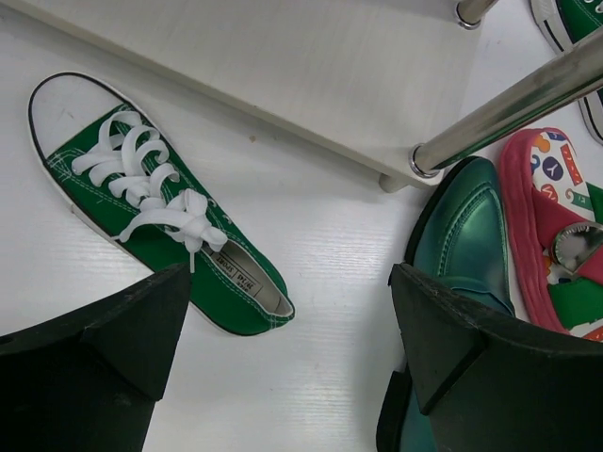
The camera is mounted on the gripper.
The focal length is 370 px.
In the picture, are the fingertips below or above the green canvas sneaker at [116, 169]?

Below

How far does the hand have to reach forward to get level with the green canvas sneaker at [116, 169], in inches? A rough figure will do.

About 4 inches

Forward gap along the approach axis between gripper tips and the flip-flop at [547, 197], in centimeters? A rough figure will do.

About 17 centimeters

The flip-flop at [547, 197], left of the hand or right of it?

Right

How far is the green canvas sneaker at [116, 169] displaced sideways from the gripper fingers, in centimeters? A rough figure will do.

Left by 12 centimeters

